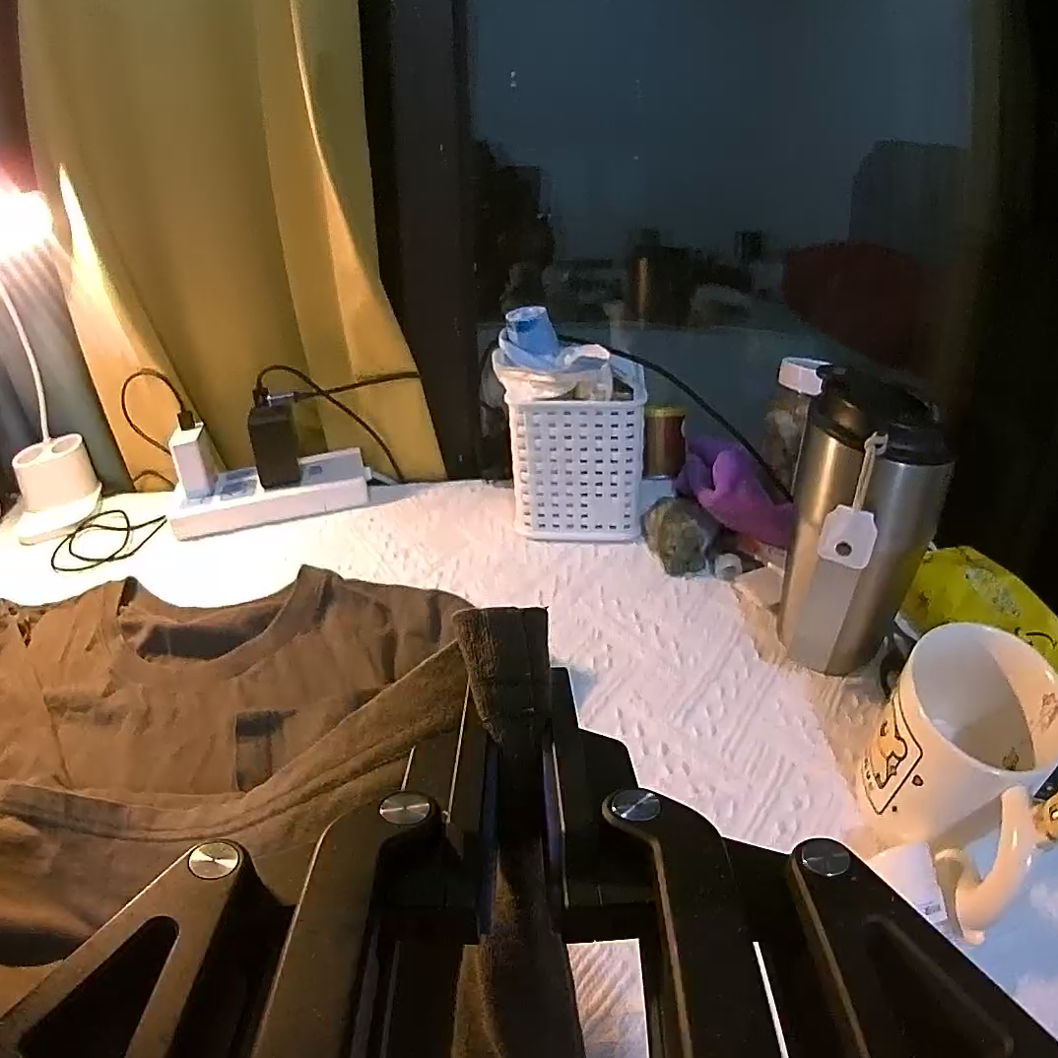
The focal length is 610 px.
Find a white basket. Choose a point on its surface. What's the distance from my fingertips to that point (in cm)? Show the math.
Where the fingertips would meet: at (520, 700), depth ≈ 12.9 cm
White basket: at (577, 453), depth ≈ 42.7 cm
Forward = object depth − fingertip depth = 42.7 − 12.9 = 29.8 cm
Right of the fingertips ≈ 4.3 cm
Down from the fingertips ≈ -9.3 cm
Total distance = √(forward² + right² + down²) = √(29.8² + 4.3² + (-9.3)²) = 31.5 cm
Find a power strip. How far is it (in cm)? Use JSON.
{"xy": [331, 485], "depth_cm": 51.5}
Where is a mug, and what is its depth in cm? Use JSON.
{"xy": [971, 729], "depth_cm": 24.6}
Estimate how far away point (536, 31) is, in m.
0.376
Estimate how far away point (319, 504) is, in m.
0.516
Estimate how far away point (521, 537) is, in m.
0.476
